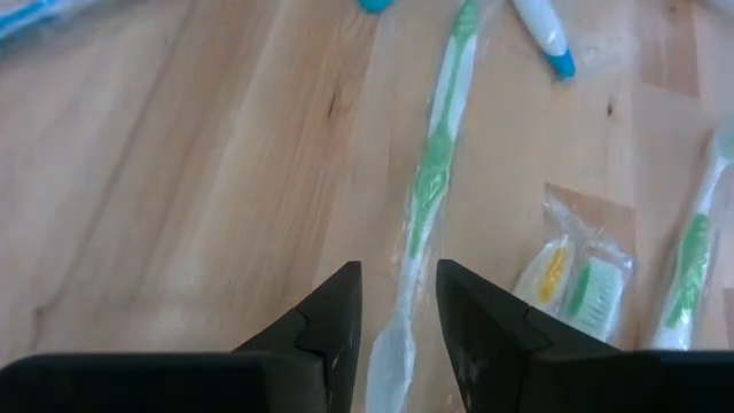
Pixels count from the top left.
**Distance from camera: which is greater, pixel (482,138) or pixel (30,196)?**
pixel (482,138)

**How far does the camera sit from the green toothbrush at (430,188)?**
14.9 cm

**Which is the more faraway one, pixel (157,40) or pixel (541,329)?**
pixel (157,40)

**How much extra depth does pixel (648,248) have over pixel (156,200)?**
3.5 cm

**What is the depth value of pixel (546,164)?**
16.4 cm

**Next, the distance between the green toothbrush at (430,188) and pixel (546,164).**
5.8 cm

